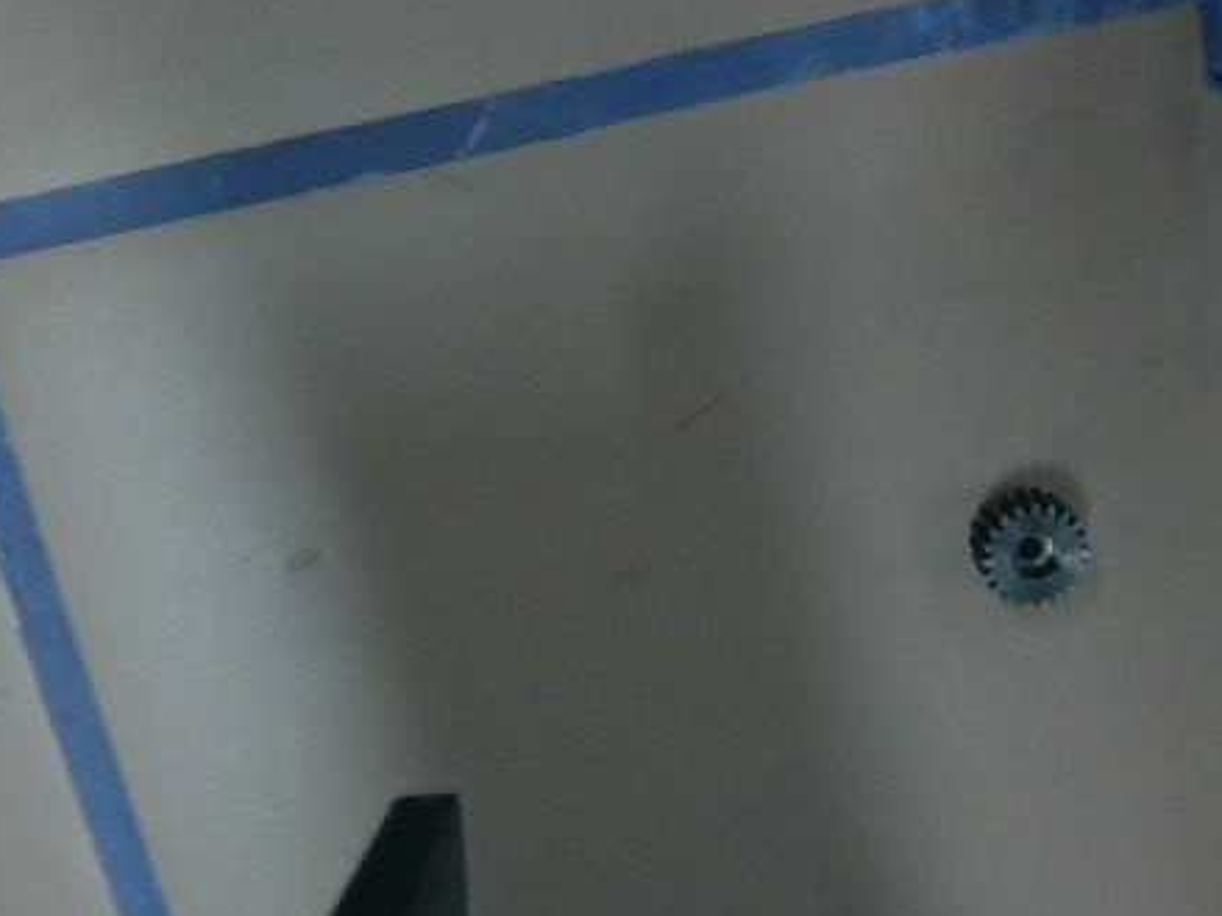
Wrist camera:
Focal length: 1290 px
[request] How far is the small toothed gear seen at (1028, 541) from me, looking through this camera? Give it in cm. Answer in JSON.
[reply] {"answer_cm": 25.5}
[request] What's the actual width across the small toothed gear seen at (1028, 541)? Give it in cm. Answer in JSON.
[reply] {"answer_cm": 2.4}
